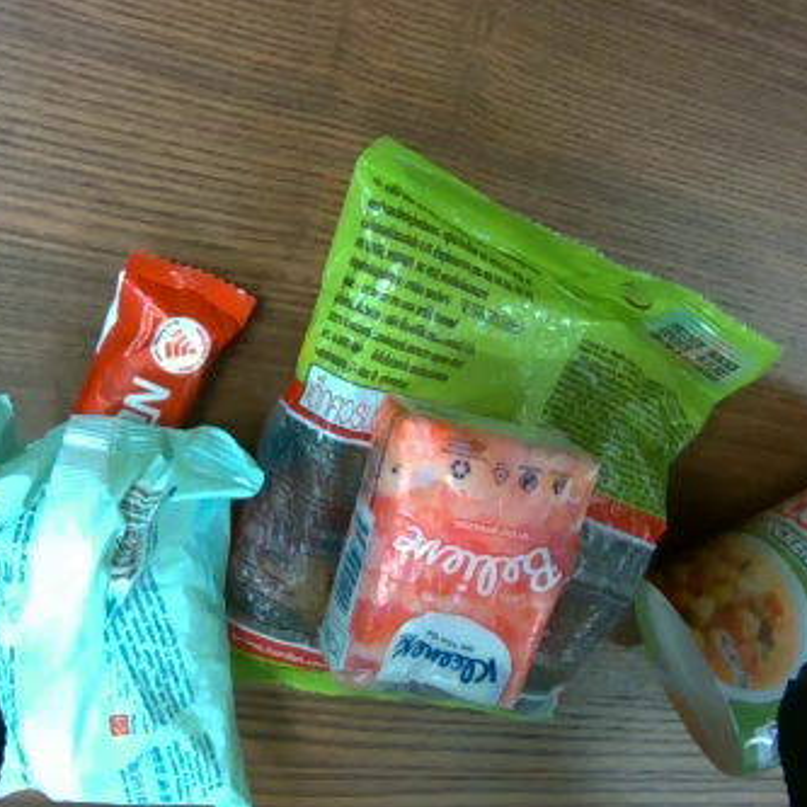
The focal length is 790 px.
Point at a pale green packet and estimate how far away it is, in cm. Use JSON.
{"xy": [93, 505], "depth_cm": 17.4}
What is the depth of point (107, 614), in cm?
19.1
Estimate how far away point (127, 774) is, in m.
0.200
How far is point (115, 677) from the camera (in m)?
0.194
